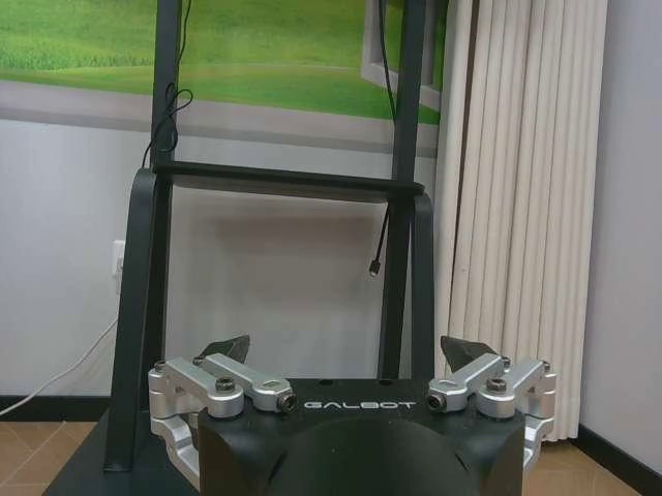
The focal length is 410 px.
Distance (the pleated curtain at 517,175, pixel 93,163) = 96.5 cm.
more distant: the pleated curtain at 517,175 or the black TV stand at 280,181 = The pleated curtain.
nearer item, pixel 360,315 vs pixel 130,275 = Pixel 130,275.
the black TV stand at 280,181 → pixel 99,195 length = 49.8 cm.
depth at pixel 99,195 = 93.0 cm.
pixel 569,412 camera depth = 95.2 cm.
